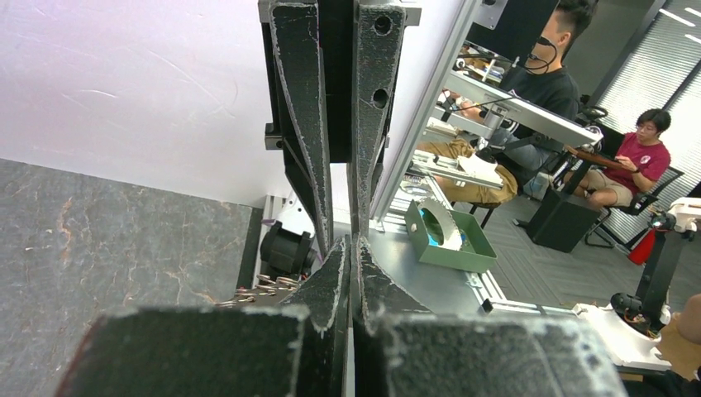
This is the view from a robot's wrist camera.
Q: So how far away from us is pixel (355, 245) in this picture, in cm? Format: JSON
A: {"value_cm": 13.0}
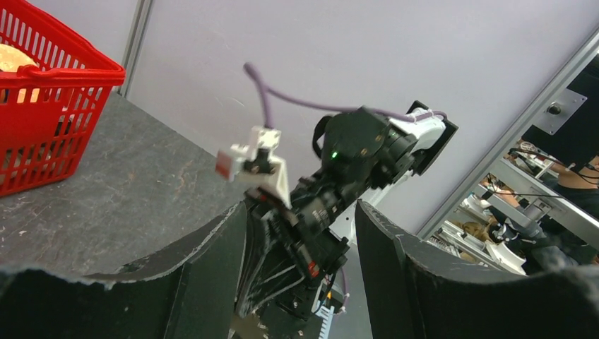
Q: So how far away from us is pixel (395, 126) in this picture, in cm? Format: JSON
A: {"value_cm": 40.1}
